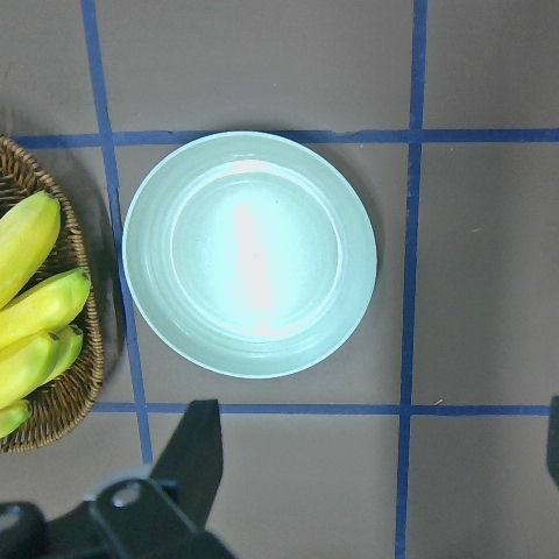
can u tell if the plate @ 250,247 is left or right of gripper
Left

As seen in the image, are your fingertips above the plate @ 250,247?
No

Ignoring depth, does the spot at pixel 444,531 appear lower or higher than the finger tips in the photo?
Lower

